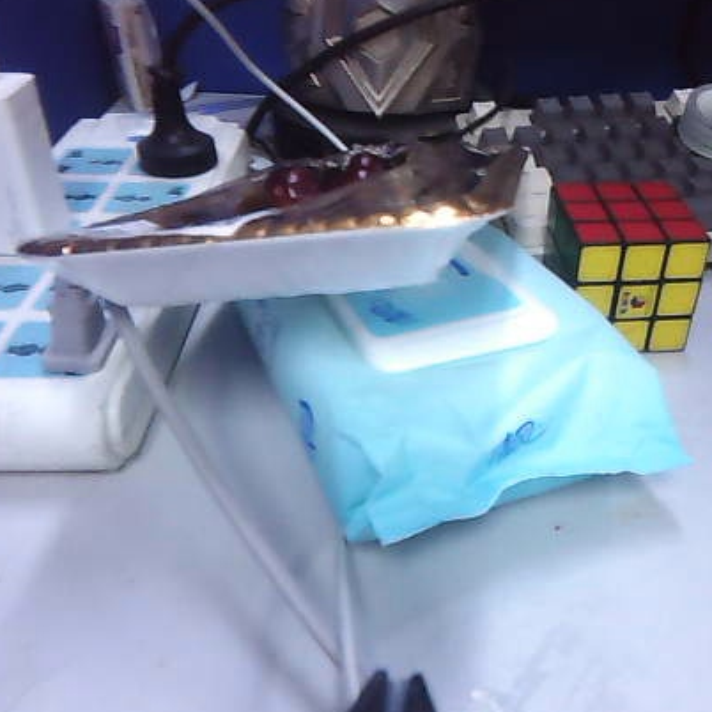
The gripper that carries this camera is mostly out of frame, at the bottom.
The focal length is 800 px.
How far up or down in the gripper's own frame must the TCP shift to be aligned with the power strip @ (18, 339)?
down: 0.059 m
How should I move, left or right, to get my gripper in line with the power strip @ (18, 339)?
left
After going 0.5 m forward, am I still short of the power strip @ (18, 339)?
nope
